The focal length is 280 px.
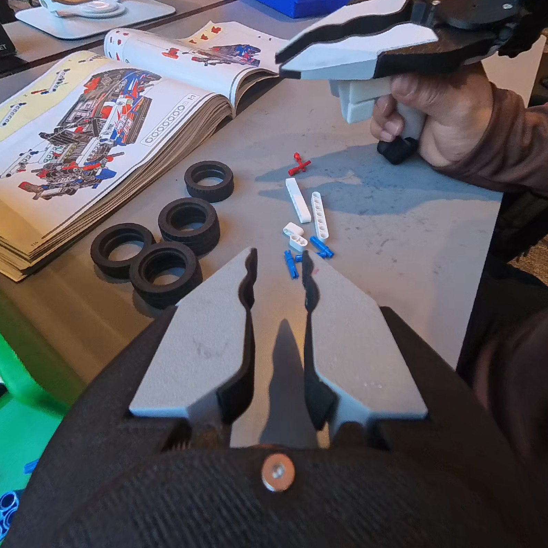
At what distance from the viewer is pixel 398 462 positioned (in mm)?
50

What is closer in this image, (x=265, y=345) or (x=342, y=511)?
(x=342, y=511)

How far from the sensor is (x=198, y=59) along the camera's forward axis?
0.326 meters

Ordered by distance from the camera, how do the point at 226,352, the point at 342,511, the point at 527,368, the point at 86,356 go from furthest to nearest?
the point at 527,368
the point at 86,356
the point at 226,352
the point at 342,511

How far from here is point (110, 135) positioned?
26.7cm

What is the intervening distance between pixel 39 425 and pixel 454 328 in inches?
10.00

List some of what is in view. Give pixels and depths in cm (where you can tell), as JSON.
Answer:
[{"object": "grey table", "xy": [398, 305]}, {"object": "open booklet", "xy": [85, 132], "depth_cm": 27.0}, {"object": "red connector", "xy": [294, 170], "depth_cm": 27.2}]

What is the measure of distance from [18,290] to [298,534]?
235mm

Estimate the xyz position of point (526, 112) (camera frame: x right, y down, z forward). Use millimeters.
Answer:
(222, -141, 240)

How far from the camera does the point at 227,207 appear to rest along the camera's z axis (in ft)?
0.809

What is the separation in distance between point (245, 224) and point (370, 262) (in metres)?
0.106

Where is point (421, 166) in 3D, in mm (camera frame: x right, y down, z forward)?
(157, -115, 293)

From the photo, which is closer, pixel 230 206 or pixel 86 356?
pixel 86 356

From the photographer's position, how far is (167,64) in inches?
13.05

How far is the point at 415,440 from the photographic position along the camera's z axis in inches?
2.24

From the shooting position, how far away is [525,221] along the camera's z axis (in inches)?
30.04

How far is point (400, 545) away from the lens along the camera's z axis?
0.134 feet

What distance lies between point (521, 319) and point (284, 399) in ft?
0.935
